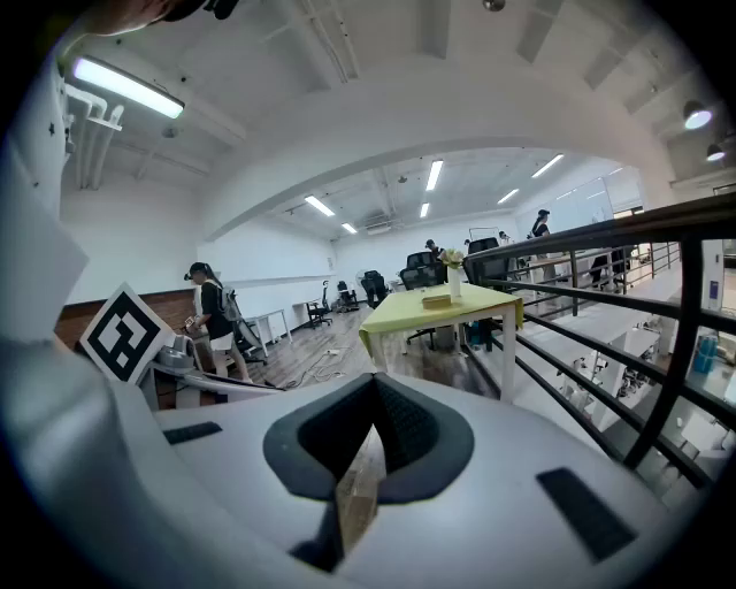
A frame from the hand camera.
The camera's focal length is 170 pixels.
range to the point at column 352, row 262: 6.34 m
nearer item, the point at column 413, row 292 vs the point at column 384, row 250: the point at column 413, row 292
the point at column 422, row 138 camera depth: 1.34 m
